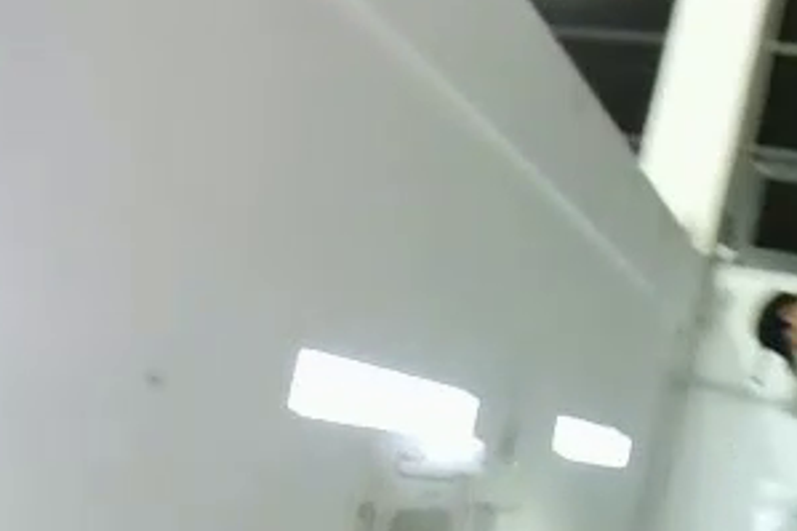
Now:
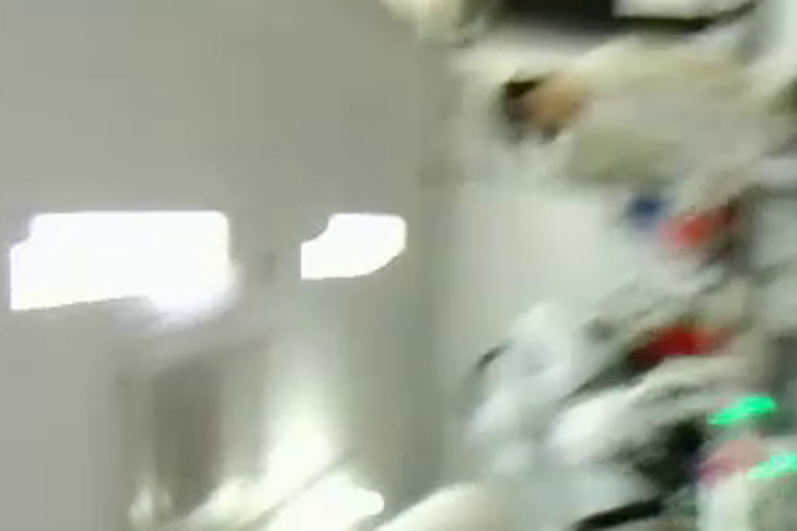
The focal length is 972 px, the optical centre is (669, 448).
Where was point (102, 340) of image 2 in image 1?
[349, 468]
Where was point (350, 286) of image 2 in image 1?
[578, 476]
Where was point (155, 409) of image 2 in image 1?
out of view
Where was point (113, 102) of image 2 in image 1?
[390, 252]
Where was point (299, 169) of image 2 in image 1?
[547, 354]
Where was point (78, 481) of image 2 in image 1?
out of view
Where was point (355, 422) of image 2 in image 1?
out of view
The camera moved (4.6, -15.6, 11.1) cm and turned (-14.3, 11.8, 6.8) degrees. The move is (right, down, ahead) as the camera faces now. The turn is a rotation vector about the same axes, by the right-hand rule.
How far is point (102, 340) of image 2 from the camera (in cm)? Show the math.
In image 1: (349, 468)
Lens distortion: too large to triangulate
Estimated depth ≈ 238.0 cm
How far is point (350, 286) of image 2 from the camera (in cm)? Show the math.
In image 1: (578, 476)
Lens distortion: too large to triangulate
Estimated depth ≈ 440.7 cm
